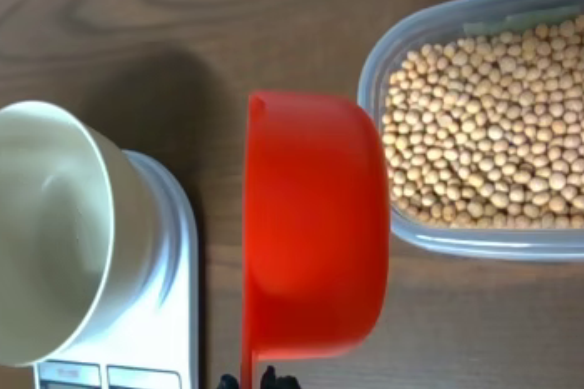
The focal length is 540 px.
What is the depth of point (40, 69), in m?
0.493
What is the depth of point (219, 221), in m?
0.387
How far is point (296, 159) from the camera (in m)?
0.102
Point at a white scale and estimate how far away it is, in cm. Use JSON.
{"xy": [114, 384], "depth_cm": 39.8}
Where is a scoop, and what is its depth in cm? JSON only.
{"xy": [317, 201], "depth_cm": 9.9}
